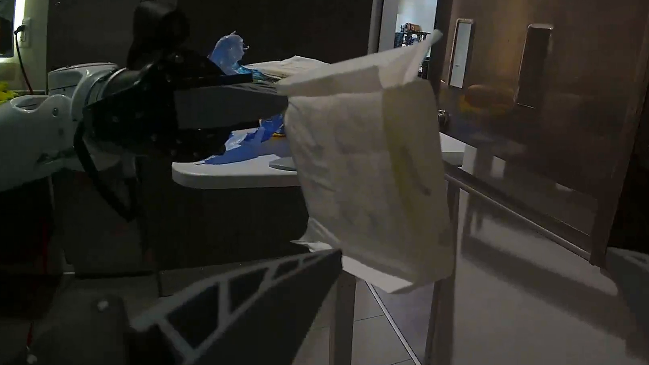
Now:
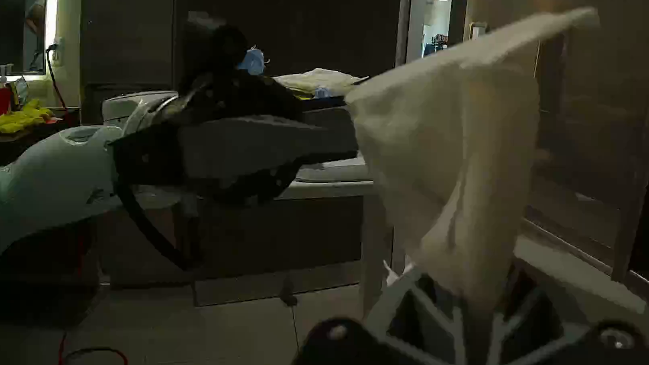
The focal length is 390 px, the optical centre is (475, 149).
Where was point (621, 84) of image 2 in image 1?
[602, 83]
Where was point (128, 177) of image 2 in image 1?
moved
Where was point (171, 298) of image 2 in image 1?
[135, 288]
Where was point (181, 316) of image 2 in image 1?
[146, 306]
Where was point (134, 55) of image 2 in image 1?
[101, 38]
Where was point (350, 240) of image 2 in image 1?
hidden
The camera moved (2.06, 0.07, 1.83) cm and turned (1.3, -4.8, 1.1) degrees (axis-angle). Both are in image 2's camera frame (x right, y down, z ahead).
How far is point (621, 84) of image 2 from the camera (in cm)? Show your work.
Same point in image 1: (602, 83)
Lens distortion: small
Without the rotation = (602, 83) rotated by (-1.3, 4.8, -1.1) degrees = (637, 87)
Parallax in x = 637 − 621 = 16 px
Pixels from centre = 637 − 475 = 162 px
Depth = (focal length × move right − pixels from centre × move ahead) / parallax = (390 × 2.06 − 162 × 1.83) / 16 = (803.4 − 296.46) / 16 = 506.94 / 16 = 31.7 cm
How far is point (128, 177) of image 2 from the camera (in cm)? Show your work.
Same point in image 1: it moved, so can't triangulate
Estimated depth ≈ 18.1 cm
